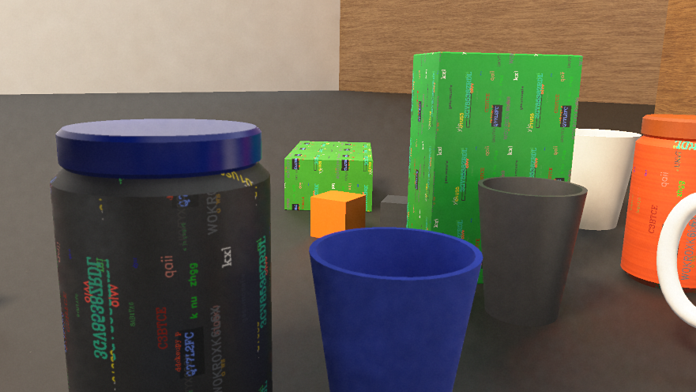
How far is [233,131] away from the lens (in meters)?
0.214

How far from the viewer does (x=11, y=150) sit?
105.1 cm

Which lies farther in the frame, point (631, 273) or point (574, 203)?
point (631, 273)

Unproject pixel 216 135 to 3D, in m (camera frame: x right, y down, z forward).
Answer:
(-0.047, -0.022, 0.205)

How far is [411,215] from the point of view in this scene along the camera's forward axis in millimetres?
453

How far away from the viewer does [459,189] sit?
402mm

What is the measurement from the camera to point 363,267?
0.911 ft

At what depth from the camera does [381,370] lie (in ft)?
0.737

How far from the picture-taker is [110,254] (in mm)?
198

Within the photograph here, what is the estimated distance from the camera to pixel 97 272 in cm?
20.0

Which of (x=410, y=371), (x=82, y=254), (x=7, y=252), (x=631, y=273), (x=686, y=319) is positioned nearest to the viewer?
(x=82, y=254)

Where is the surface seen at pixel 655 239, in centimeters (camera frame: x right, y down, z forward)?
(22.1, 3.1, 41.0)

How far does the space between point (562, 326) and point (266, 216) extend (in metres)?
0.217

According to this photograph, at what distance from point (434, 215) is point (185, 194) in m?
0.237

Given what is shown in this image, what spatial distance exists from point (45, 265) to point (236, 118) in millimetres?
1472

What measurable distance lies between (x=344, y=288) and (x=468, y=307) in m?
0.054

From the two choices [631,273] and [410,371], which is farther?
[631,273]
